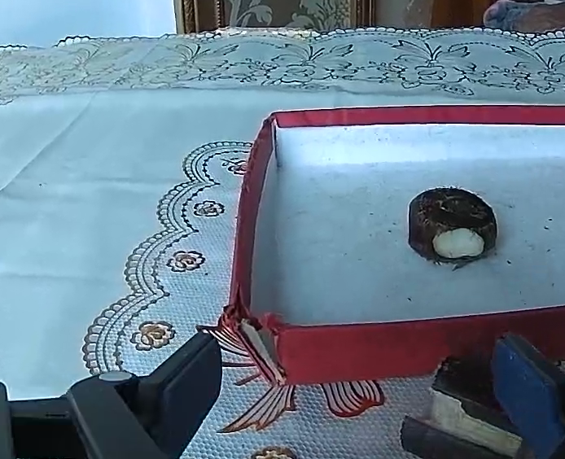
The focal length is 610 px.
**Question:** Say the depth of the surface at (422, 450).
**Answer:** 17.5 centimetres

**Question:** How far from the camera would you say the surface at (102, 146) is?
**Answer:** 40.9 centimetres

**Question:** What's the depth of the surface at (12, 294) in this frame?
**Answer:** 26.8 centimetres

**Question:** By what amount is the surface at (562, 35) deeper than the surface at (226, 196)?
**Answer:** 27.5 centimetres

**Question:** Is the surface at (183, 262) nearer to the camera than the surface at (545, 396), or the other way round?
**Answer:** The surface at (545, 396)

